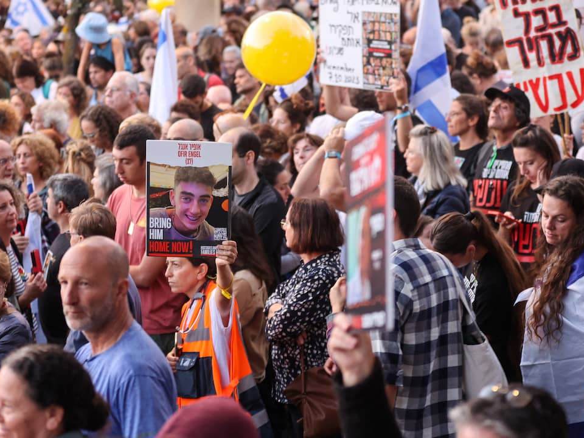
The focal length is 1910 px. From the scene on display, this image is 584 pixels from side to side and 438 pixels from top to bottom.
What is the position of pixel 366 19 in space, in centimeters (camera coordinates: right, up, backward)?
(64, 172, -1653)

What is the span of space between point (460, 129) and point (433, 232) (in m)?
5.53

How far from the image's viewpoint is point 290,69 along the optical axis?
17.3 m

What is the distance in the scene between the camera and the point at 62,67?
94.0ft

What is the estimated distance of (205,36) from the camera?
2982cm

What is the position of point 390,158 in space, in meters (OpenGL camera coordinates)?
(0.27, 0.16, -5.15)

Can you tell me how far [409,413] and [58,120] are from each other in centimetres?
1167

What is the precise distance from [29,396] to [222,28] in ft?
92.5

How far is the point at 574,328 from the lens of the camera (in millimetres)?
9722

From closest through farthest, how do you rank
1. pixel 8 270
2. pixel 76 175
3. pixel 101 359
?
pixel 101 359
pixel 8 270
pixel 76 175

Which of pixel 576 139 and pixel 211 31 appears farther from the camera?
pixel 211 31

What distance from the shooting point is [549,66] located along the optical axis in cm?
1528

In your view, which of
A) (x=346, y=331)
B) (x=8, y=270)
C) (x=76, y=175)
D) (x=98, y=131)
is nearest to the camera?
(x=346, y=331)

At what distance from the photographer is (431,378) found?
8.78 metres

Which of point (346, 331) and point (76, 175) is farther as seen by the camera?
point (76, 175)

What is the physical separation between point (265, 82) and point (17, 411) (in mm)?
11789

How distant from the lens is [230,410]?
5.42 meters

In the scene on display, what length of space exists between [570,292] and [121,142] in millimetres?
3623

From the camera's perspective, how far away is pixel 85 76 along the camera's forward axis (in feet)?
92.6

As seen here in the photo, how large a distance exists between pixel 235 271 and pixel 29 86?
585 inches

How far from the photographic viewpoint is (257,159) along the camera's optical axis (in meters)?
14.3

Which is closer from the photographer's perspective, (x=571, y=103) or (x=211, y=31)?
(x=571, y=103)

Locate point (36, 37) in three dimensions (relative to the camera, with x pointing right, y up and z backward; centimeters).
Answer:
(-485, 345, -3617)
